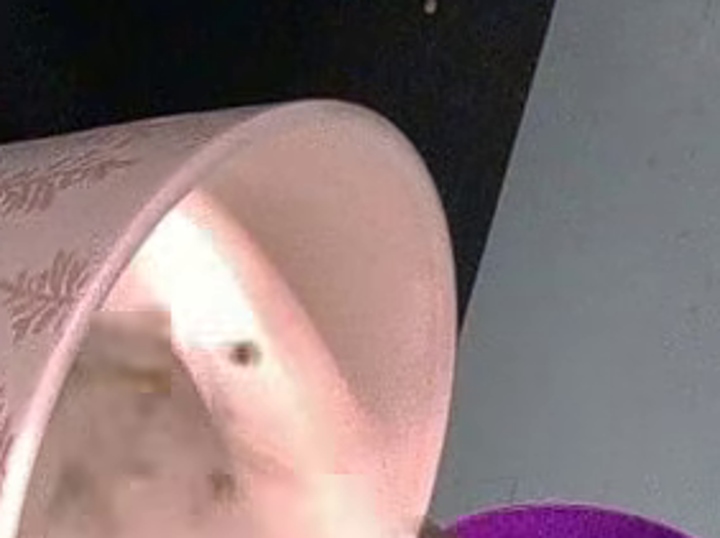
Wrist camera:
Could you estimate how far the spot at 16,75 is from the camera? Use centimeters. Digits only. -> 21.8
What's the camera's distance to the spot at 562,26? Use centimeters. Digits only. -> 81.0
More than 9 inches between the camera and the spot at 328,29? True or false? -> True.
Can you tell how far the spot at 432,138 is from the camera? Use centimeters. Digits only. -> 38.7
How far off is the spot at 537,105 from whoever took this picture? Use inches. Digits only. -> 31.5
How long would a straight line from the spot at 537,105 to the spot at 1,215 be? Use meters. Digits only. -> 0.683
